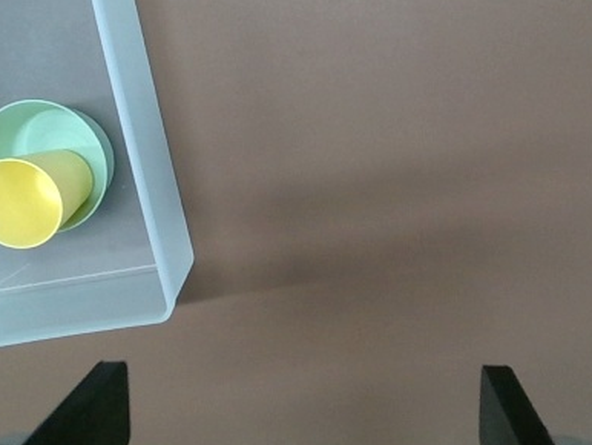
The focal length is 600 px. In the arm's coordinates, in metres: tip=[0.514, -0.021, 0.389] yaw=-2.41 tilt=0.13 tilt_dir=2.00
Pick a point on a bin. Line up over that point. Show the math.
Bin: at (140, 134)
Spot straight below the gripper: (349, 126)
Offset right in the picture ≈ -0.167 m
Offset up in the picture ≈ 0.012 m
Picture right, in the arm's axes = (cos(yaw), sin(yaw)) = (cos(-2.41), sin(-2.41)) = (-0.744, -0.668)
Picture up, in the arm's axes = (-sin(yaw), cos(yaw)) = (0.668, -0.744)
Move = offset right × picture right + offset up × picture up = -0.167 × (-0.744, -0.668) + 0.012 × (0.668, -0.744) = (0.132, 0.103) m
Goal = tip + move = (0.514, -0.021) + (0.132, 0.103) = (0.646, 0.082) m
Distance to move = √(0.132² + 0.103²) = 0.167 m
Lined up before the move (within 0.02 m)? 0.167 ≥ 0.02, so no
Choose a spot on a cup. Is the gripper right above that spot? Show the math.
Cup: at (26, 197)
Spot straight below the gripper: (349, 126)
Offset right in the picture ≈ -0.273 m
Offset up in the picture ≈ -0.042 m
Picture right, in the arm's axes = (cos(yaw), sin(yaw)) = (cos(-2.41), sin(-2.41)) = (-0.744, -0.668)
Picture up, in the arm's axes = (-sin(yaw), cos(yaw)) = (0.668, -0.744)
Move = offset right × picture right + offset up × picture up = -0.273 × (-0.744, -0.668) + (-0.042) × (0.668, -0.744) = (0.175, 0.214) m
Goal = tip + move = (0.514, -0.021) + (0.175, 0.214) = (0.689, 0.193) m
Distance to move = √(0.175² + 0.214²) = 0.276 m
Lined up (within 0.02 m)? 0.276 ≥ 0.02, so no
